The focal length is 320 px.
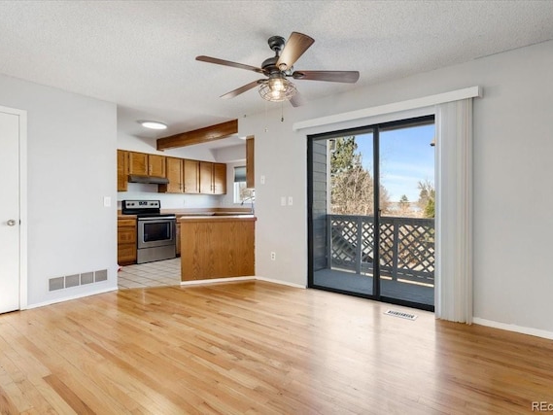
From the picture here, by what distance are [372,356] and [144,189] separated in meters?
5.76

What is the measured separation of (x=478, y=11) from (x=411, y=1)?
0.51 metres

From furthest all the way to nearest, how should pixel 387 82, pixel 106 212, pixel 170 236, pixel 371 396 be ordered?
pixel 170 236 → pixel 106 212 → pixel 387 82 → pixel 371 396

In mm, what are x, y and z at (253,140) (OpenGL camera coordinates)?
(-346, 1006, -4796)

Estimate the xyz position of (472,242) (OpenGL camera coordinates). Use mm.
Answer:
(1789, -318, -2860)

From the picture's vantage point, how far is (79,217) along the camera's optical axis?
152 inches

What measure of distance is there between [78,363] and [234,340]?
1076 millimetres

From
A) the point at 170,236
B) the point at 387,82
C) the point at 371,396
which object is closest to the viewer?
the point at 371,396

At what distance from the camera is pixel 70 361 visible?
7.41 ft

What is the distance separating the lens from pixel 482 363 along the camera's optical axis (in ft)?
7.02

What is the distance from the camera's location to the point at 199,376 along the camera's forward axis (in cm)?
204

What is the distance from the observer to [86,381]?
6.56 ft

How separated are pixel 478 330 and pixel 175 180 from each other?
5877 millimetres

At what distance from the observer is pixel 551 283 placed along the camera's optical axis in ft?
8.20

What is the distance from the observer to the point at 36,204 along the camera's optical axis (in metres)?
3.52

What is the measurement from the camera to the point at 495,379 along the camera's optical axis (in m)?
1.94

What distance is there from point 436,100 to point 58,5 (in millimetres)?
3072

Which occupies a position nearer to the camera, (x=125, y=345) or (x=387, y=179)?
(x=125, y=345)

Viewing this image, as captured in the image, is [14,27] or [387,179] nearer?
[14,27]

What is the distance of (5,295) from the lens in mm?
3303

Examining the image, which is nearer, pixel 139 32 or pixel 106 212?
pixel 139 32

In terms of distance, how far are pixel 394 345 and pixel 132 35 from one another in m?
3.11

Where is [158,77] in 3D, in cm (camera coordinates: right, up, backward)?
(-120, 133, -329)
